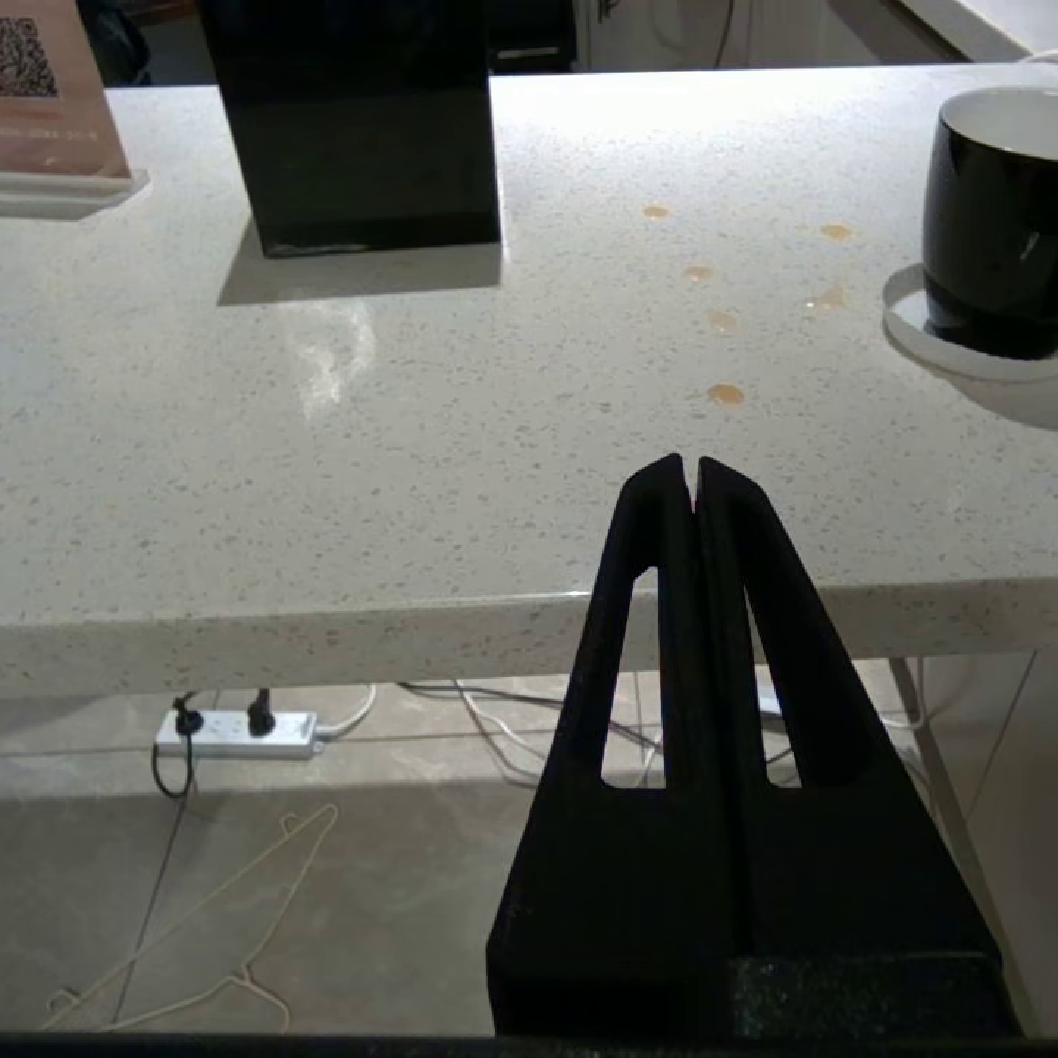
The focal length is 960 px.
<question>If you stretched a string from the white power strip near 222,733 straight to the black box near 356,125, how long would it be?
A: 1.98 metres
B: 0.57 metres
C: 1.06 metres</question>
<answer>C</answer>
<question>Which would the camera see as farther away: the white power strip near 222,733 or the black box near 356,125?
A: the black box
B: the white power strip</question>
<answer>B</answer>
